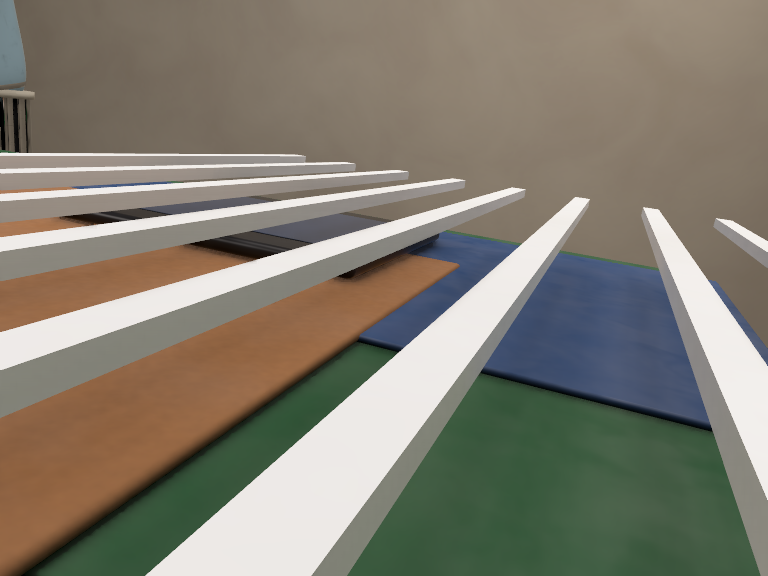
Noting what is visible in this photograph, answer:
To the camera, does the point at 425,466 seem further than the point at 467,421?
No

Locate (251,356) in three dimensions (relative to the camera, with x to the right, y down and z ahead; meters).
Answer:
(-0.053, 0.027, 0.242)

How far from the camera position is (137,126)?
240.4cm

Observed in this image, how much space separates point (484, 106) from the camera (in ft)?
6.282

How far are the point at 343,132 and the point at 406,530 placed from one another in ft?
6.685

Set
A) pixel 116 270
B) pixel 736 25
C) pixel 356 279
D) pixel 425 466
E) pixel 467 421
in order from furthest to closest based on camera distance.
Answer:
pixel 736 25 → pixel 356 279 → pixel 116 270 → pixel 467 421 → pixel 425 466

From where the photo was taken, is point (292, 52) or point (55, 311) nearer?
point (55, 311)

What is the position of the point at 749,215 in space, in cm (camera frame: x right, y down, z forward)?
(103.1, -20.4, 171.5)

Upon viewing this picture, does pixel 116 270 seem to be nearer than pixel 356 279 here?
Yes

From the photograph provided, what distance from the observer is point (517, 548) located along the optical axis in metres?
0.157

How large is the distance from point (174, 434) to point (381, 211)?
195.4 cm

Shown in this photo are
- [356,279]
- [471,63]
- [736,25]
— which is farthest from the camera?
[471,63]

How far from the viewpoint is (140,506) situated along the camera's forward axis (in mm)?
155

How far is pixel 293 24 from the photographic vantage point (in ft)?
6.849

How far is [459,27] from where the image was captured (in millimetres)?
1894

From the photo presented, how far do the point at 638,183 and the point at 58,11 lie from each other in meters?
2.291

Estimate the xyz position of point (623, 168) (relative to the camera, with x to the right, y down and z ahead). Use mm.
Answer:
(712, -355, 1807)

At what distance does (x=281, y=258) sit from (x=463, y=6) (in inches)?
76.16

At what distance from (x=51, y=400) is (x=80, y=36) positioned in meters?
2.692

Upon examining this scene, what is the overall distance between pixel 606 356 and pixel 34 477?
0.249 meters

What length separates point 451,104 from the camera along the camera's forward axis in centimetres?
195.0

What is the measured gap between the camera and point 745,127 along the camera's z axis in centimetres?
167.7

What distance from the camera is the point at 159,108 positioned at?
92.54 inches
